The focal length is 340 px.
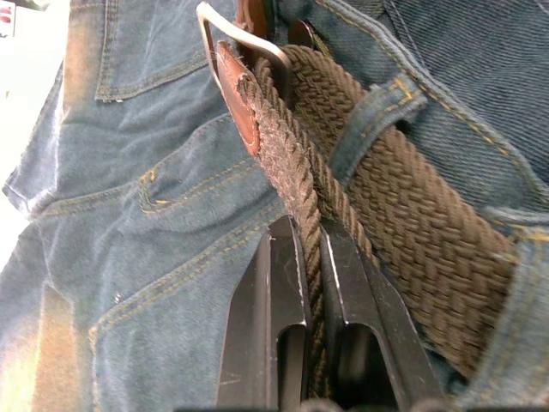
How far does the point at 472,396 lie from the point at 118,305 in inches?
7.65

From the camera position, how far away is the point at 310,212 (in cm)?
7.8

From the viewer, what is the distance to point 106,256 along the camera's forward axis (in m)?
0.24

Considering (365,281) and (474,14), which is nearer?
(365,281)

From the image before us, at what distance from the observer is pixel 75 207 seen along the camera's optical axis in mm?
266

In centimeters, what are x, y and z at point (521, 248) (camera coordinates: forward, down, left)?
(7.5, 1.0, -5.5)

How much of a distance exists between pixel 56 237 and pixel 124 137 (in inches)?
3.81

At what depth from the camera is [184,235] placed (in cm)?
18.3

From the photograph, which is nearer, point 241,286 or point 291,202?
point 241,286

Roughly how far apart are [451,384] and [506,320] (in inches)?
0.83

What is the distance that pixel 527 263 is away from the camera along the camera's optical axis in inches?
2.81

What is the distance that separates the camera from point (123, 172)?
0.25m

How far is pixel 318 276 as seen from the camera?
0.07m

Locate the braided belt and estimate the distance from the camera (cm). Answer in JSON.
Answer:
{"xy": [402, 224], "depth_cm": 9.1}

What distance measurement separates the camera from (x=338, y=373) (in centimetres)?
6.3

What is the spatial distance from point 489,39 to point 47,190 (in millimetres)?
318

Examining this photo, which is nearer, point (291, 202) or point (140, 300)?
point (291, 202)

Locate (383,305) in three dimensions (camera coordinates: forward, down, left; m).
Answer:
(0.063, 0.019, -0.020)
